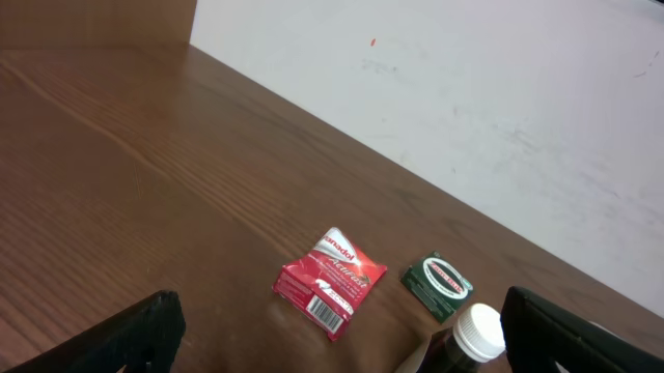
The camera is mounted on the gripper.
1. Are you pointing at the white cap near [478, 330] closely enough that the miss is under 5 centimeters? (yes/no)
No
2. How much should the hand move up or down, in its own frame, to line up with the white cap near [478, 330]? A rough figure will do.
Down: 0.09 meters
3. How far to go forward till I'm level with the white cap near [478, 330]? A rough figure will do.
0.07 meters
